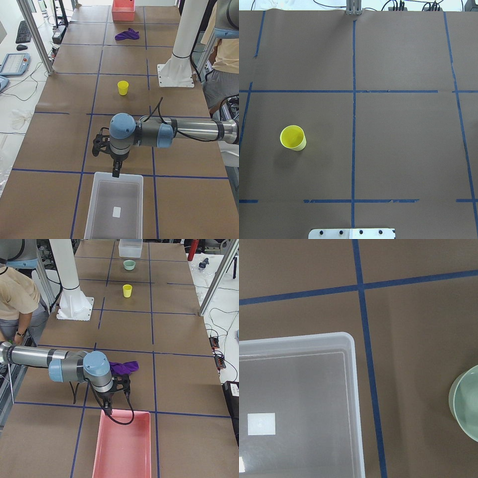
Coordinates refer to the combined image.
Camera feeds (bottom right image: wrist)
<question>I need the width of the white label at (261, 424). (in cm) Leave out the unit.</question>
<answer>4.5</answer>
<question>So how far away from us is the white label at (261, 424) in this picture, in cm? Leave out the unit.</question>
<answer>37.4</answer>
